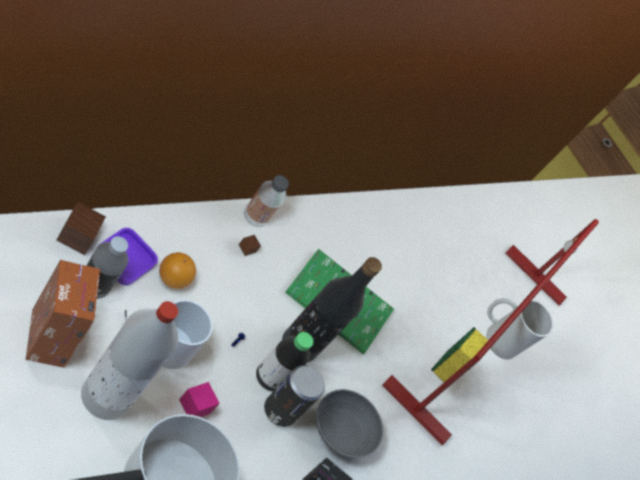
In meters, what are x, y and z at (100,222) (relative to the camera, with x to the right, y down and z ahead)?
(-0.388, -0.031, 2.344)

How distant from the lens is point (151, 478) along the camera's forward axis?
219.0cm

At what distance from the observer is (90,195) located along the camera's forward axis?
285.7 cm

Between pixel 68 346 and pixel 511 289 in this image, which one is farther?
pixel 511 289

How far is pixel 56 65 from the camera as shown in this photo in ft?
7.87

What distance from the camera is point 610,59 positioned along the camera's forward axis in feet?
10.18

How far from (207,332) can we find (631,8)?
1271mm

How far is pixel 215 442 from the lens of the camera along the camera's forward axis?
221.0 cm

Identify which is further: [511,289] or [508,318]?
[511,289]

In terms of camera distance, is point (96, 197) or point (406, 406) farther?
point (96, 197)

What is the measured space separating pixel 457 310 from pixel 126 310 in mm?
711

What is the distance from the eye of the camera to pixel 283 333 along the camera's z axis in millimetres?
2464

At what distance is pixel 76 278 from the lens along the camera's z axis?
212.7 cm

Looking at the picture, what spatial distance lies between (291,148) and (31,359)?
0.96m

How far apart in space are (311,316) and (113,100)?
595 mm

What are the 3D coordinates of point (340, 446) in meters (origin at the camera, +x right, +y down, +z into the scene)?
(0.037, 0.371, 2.384)

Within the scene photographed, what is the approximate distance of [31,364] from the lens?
220.7 centimetres
